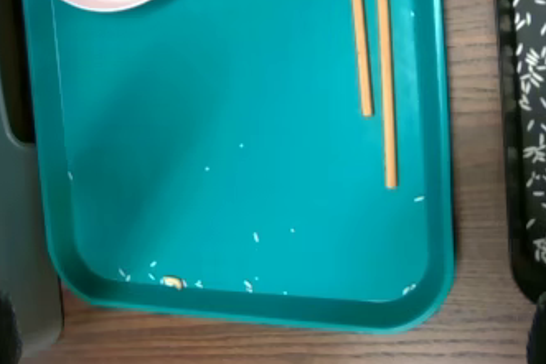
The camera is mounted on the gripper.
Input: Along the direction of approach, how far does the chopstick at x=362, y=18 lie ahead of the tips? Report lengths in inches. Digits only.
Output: 9.6
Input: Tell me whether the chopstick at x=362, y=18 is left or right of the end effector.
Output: right
